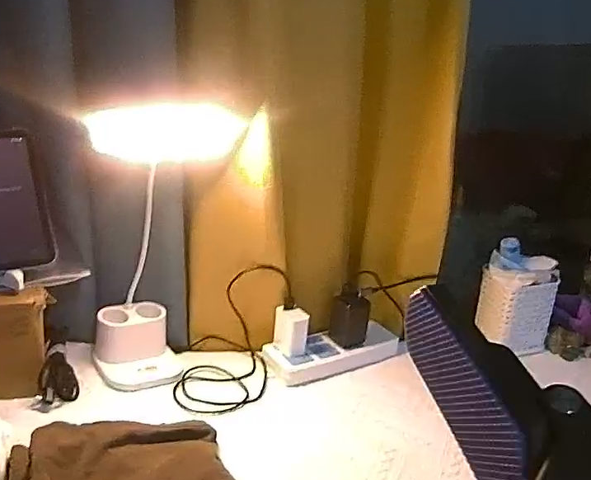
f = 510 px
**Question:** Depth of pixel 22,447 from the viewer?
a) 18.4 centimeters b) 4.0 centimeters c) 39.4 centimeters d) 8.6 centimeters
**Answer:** c

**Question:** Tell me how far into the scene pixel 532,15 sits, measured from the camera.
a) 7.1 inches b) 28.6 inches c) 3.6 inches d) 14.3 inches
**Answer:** b

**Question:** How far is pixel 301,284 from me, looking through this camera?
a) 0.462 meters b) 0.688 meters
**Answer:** b

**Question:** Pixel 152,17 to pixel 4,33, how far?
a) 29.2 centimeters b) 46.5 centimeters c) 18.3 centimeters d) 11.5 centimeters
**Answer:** c

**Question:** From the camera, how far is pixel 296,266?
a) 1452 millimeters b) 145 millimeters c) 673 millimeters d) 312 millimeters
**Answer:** c

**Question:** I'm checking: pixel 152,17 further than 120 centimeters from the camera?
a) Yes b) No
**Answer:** b

